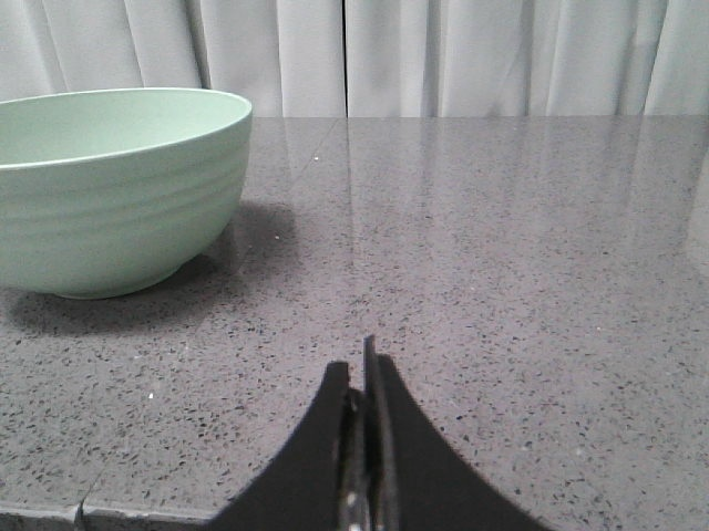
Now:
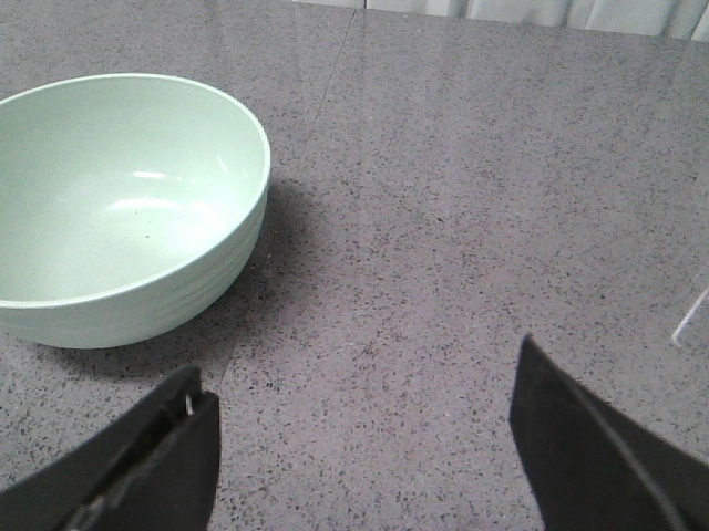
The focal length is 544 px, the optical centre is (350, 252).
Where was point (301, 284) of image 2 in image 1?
[288, 262]
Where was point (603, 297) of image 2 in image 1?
[606, 253]
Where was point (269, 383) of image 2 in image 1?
[251, 328]
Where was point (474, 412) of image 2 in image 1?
[484, 335]
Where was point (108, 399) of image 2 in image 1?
[66, 350]
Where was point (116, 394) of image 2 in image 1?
[77, 345]
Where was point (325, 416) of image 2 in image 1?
[314, 348]
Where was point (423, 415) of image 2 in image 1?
[426, 341]
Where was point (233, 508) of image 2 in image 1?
[202, 425]
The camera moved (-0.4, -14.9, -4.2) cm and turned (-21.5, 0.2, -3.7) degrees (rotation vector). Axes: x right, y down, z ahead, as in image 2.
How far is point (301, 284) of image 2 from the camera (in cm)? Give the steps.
In image 1: (288, 262)
Lens distortion: small
Without the rotation = (288, 262) rotated by (21.5, -0.2, 3.7) degrees = (288, 45)
Disparity in y = 45 − 284 = -239 px
Pixels from centre = 45 − 252 = -207 px
Depth = (focal length × move down − pixels from centre × move ahead) / disparity = (544 × (-14.9) − (-207) × (-4.2)) / (-239) = (-8105.6 − 869.4) / (-239) = -8975 / (-239) = 37.6 cm
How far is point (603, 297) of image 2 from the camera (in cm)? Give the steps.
In image 1: (606, 253)
Lens distortion: small
Without the rotation = (606, 253) rotated by (21.5, -0.2, 3.7) degrees = (627, 58)
Disparity in y = 58 − 297 = -239 px
Pixels from centre = 58 − 252 = -194 px
Depth = (focal length × move down − pixels from centre × move ahead) / disparity = (544 × (-14.9) − (-194) × (-4.2)) / (-239) = (-8105.6 − 814.8) / (-239) = -8920.4 / (-239) = 37.3 cm
